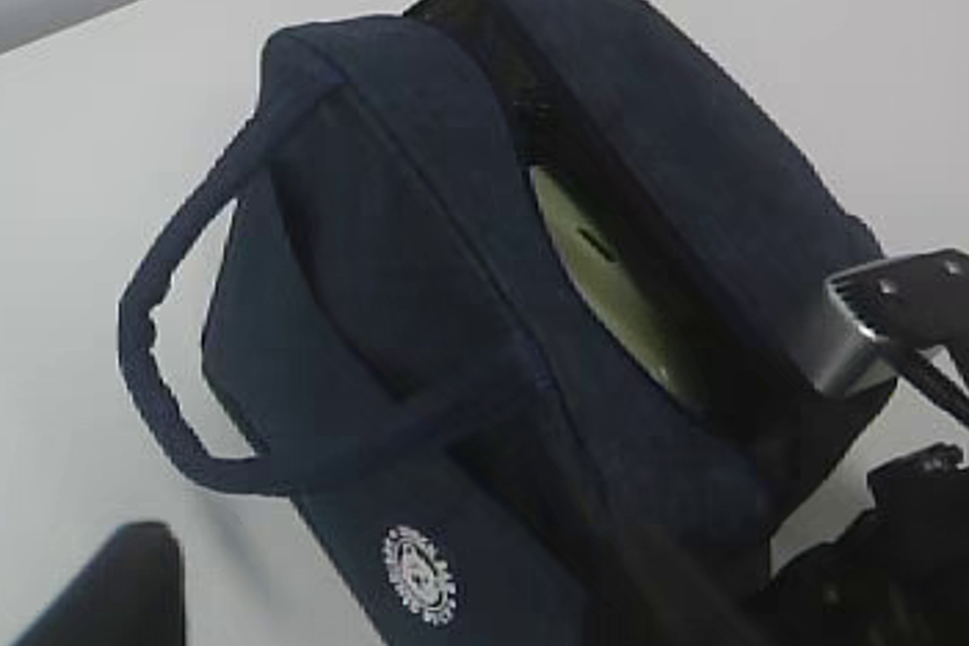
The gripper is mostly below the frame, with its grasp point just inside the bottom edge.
To line the gripper up with the lunch box at (617, 280), it needs to move seven centimetres to the right.
Moving straight along its axis, the tool tip reaches the level of the lunch box at (617, 280) after twenty-seven centimetres.
